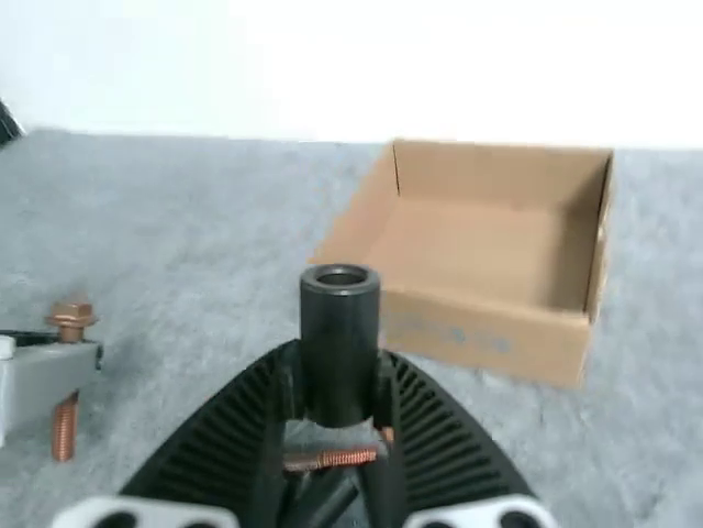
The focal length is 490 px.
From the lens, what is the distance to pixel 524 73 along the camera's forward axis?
39.6 centimetres

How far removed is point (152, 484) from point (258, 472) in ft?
0.056

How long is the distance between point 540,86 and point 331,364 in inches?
14.11

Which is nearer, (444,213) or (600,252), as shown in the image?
(600,252)

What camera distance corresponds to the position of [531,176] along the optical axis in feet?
1.131

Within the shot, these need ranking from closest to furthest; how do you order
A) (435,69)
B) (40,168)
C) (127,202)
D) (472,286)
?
(472,286)
(435,69)
(127,202)
(40,168)

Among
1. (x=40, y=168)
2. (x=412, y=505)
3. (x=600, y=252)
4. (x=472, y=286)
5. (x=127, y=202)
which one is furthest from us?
(x=40, y=168)

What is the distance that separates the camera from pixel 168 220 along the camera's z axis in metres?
0.440

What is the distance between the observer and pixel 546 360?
0.245 m

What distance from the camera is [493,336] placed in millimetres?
249

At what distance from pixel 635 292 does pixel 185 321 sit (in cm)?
28.7

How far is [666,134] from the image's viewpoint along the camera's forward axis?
39.1cm

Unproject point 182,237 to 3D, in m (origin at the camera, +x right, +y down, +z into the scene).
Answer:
(-0.152, -0.023, 0.417)

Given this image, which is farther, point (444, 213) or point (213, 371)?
point (444, 213)

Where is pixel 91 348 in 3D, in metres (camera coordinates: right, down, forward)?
(-0.122, 0.038, 0.223)

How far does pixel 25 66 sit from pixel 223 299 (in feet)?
1.498

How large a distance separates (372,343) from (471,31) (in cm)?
34.4

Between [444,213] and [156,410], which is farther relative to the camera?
[444,213]

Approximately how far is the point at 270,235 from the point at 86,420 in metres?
0.179

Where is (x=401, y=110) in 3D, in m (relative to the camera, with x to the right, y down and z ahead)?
(0.034, -0.141, 0.453)

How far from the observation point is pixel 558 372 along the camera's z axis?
0.248 metres

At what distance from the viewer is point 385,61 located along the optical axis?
427 mm

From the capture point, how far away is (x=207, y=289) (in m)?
0.360
